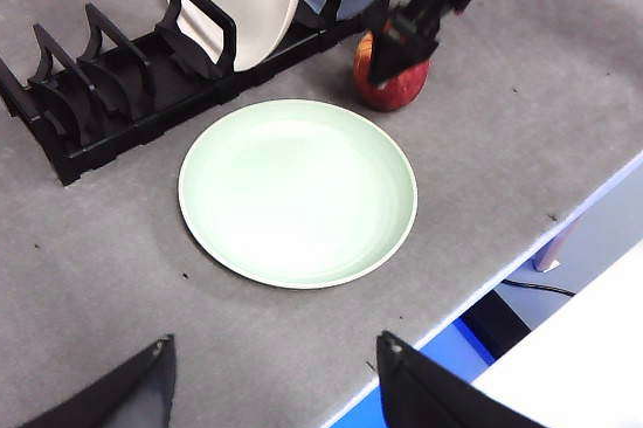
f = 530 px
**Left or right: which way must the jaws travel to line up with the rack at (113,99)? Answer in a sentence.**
The lateral correction needed for the rack at (113,99) is to the left.

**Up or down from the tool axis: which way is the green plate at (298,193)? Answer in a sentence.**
In the gripper's frame, pointing straight at the green plate at (298,193) requires the gripper to move down.

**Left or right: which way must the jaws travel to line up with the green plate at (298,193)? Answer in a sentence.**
The lateral correction needed for the green plate at (298,193) is to the right.

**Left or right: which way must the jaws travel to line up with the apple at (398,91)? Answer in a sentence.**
The lateral correction needed for the apple at (398,91) is to the right.

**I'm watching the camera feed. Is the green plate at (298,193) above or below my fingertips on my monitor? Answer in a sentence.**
In the shot, the green plate at (298,193) is above the fingertips.

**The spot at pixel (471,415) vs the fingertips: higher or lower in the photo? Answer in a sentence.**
In the photo, the spot at pixel (471,415) appears lower than the fingertips.

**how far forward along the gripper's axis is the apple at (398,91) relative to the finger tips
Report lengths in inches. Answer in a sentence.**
The approach depth from the fingertips to the apple at (398,91) is about 16.0 in.

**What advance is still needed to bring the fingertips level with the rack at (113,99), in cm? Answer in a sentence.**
For the fingertips to be even with the rack at (113,99), the arm must advance 40.8 cm.

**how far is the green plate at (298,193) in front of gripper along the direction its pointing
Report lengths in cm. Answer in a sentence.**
Only counting the approach direction, the green plate at (298,193) is forward of the fingertip plane by 34.1 cm.

